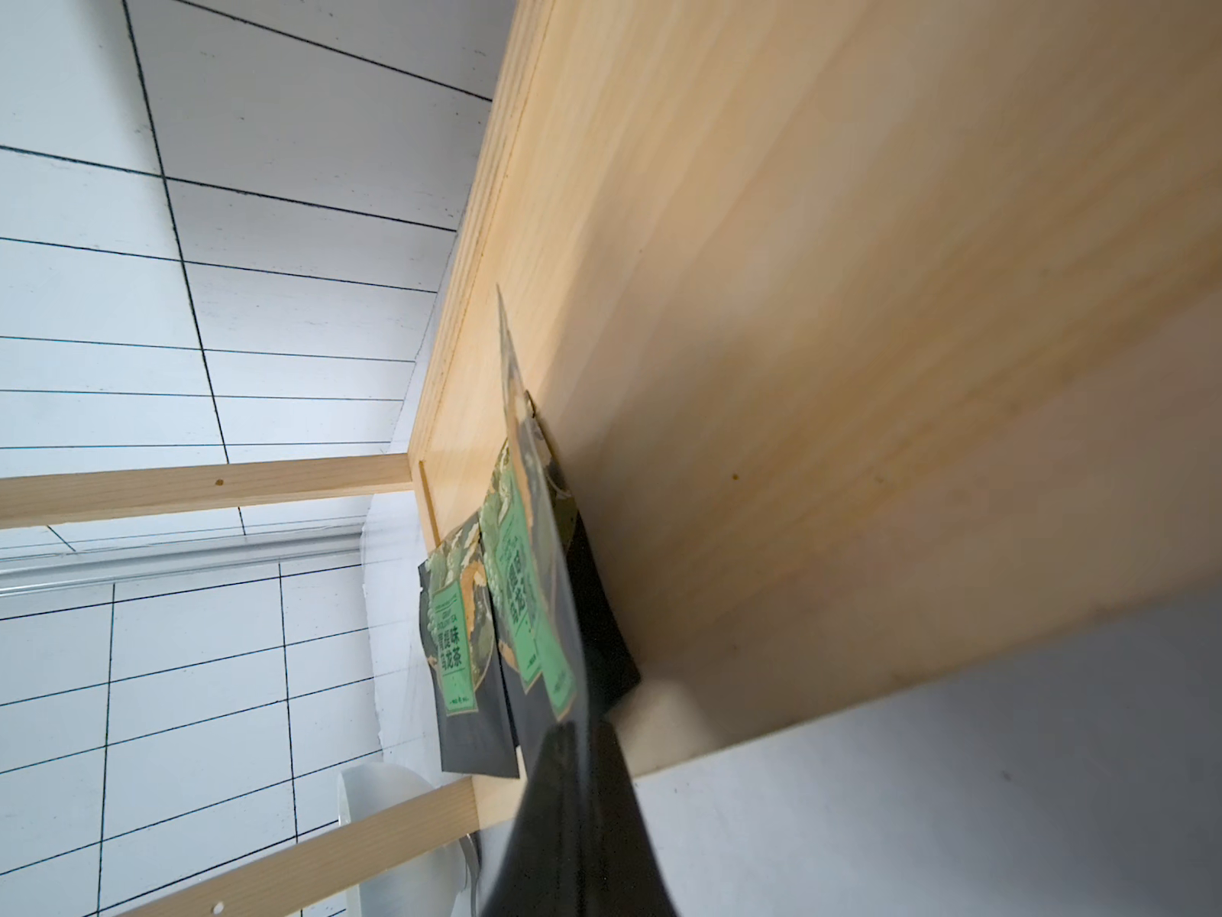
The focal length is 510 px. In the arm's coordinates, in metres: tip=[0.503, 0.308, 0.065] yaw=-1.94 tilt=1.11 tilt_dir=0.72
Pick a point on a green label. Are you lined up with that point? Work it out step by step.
Green label: pixel (447, 609)
Where the gripper would land if lowered vertically: (753, 695)
Offset right in the picture ≈ -0.152 m
Offset up in the picture ≈ -0.020 m, ignoring height (the point only appears above the landing spot because of the viewpoint)
Picture right, in the arm's axes = (cos(yaw), sin(yaw)) = (cos(-1.94), sin(-1.94)) = (-0.361, -0.933)
Picture up, in the arm's axes = (-sin(yaw), cos(yaw)) = (0.933, -0.361)
Move = offset right × picture right + offset up × picture up = -0.152 × (-0.361, -0.933) + (-0.020) × (0.933, -0.361) = (0.036, 0.149) m
Target = tip + move = (0.503, 0.308) + (0.036, 0.149) = (0.539, 0.457) m
Distance to move = √(0.036² + 0.149²) = 0.153 m
Lined up (within 0.02 m)? 0.153 ≥ 0.02, so no
